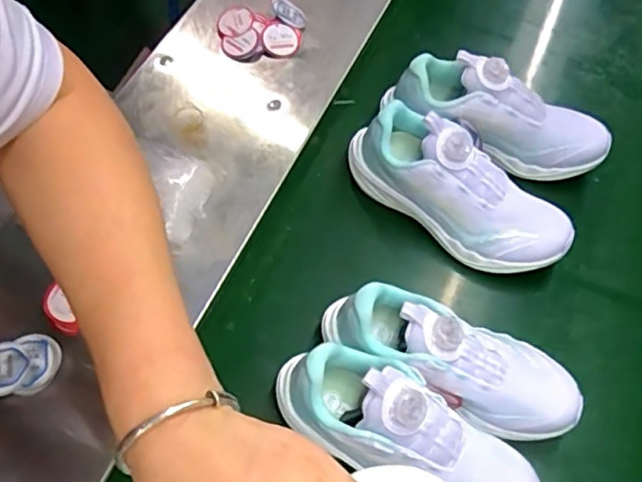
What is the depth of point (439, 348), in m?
0.504
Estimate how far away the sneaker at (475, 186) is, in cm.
64.9
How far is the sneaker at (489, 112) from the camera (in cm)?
69.6
